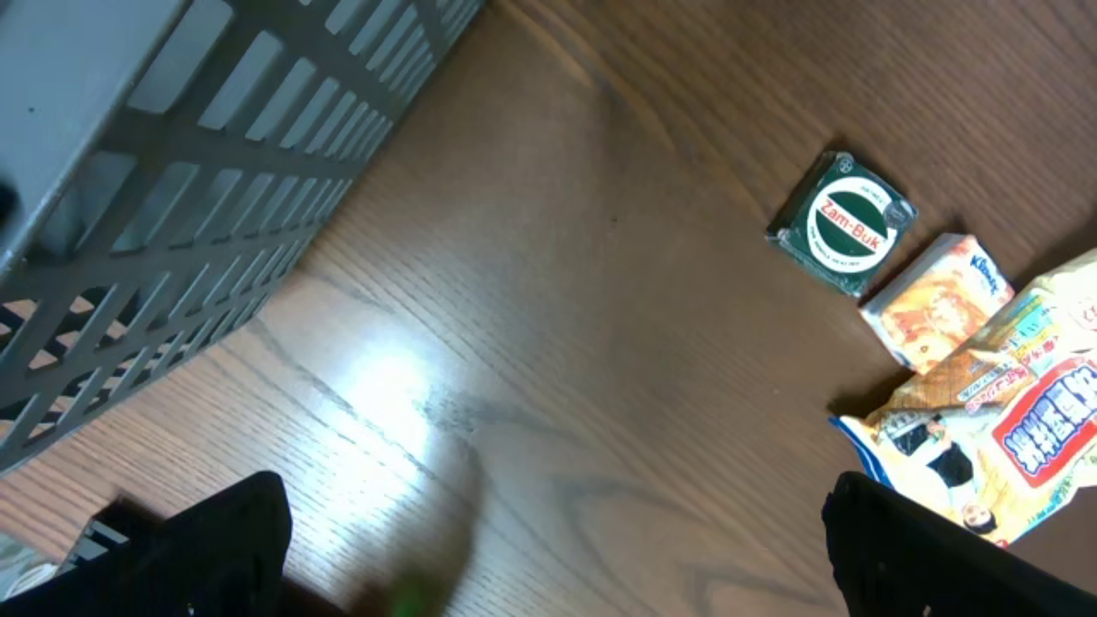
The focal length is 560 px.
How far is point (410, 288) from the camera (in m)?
0.345
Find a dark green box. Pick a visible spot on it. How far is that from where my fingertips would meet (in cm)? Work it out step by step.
Where the fingertips would meet: at (547, 507), depth ≈ 9.5 cm
Dark green box: at (840, 225), depth ≈ 32.7 cm
Forward = object depth - fingertip depth = 32.7 - 9.5 = 23.2 cm
Right of the fingertips ≈ 17.1 cm
Down from the fingertips ≈ -8.4 cm
Straight-line distance = sqrt(forward^2 + right^2 + down^2) = sqrt(23.2^2 + 17.1^2 + (-8.4)^2) = 30.0 cm
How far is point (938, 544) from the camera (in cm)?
6.8
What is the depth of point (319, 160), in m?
0.221
